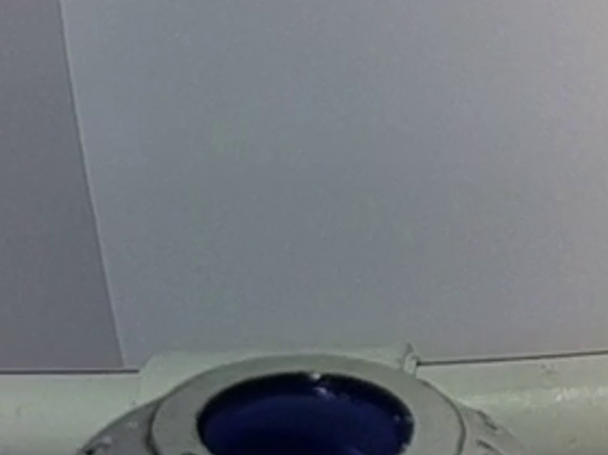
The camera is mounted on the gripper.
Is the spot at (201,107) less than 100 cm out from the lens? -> Yes.
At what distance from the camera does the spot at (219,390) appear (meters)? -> 0.068 m.
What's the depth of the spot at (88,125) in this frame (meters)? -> 0.633 m.
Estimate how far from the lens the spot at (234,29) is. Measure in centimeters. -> 55.2 cm.
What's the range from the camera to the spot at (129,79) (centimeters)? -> 60.4 cm.
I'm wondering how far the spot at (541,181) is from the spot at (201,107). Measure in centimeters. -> 26.5 cm.
